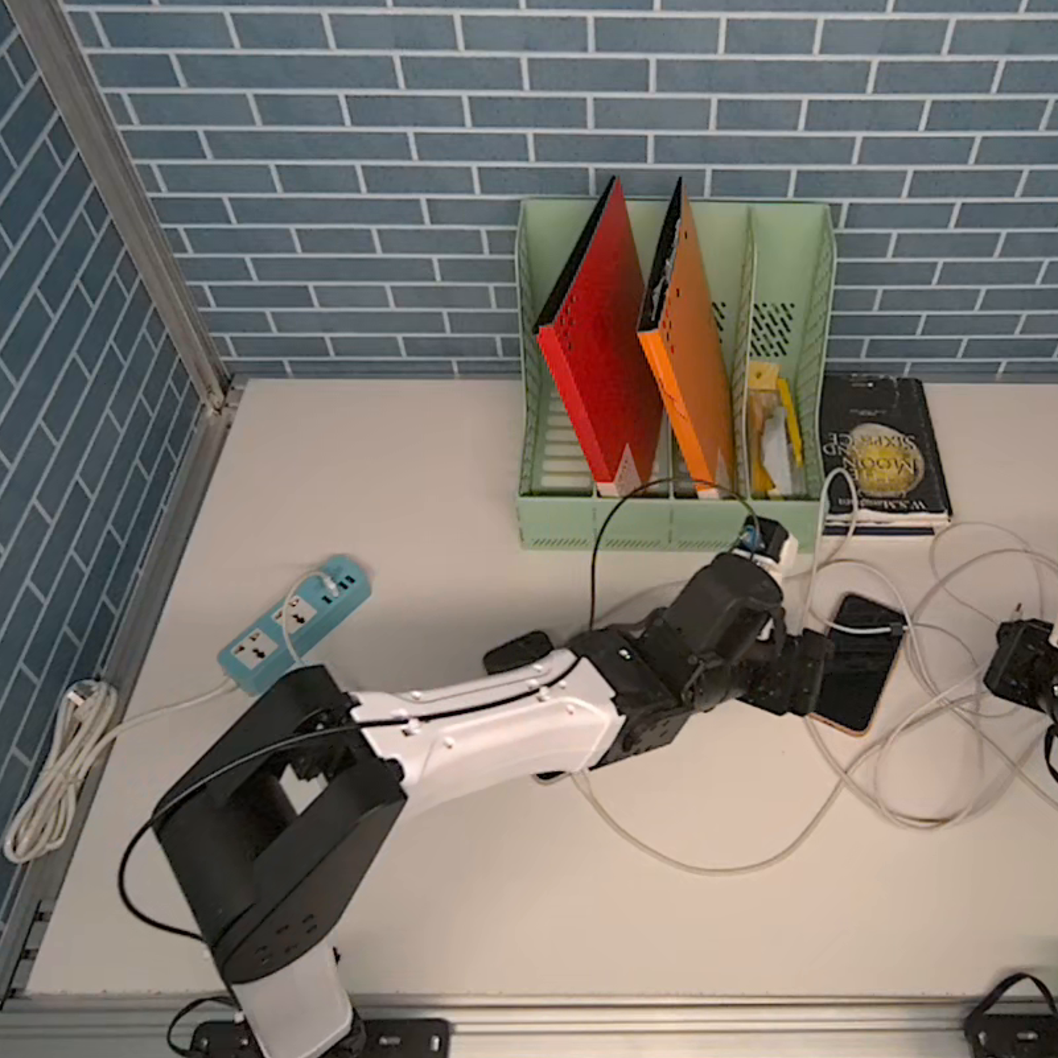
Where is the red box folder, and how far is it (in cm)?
(596, 342), 86.0 cm
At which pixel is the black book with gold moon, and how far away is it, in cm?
(876, 431), 115.1 cm
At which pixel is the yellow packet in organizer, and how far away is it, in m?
(774, 437), 1.118 m
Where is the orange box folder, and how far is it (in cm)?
(680, 337), 89.3 cm
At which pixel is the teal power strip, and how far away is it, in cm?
(258, 654), 95.5 cm
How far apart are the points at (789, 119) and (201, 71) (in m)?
0.585
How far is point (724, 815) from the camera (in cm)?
88.2
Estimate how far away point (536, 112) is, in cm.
98.5
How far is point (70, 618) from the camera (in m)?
0.967
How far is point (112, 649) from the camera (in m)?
1.045
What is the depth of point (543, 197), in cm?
105.4
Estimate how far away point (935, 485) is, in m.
1.101
